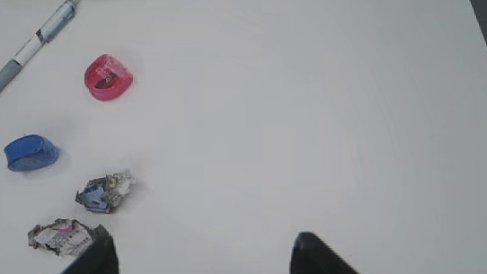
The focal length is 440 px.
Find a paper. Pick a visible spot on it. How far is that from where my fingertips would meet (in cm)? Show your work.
Where the fingertips would meet: pixel (201, 247), depth ~ 12.1 cm
Paper: pixel (60, 236), depth ~ 35.8 cm
Forward = object depth - fingertip depth = 35.8 - 12.1 = 23.7 cm
Right of the fingertips ~ -11.6 cm
Down from the fingertips ~ 4.1 cm
Total distance = sqrt(forward**2 + right**2 + down**2) = sqrt(23.7**2 + (-11.6)**2 + 4.1**2) = 26.7 cm
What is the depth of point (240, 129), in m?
0.409
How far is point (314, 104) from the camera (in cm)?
41.4
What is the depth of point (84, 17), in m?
0.452
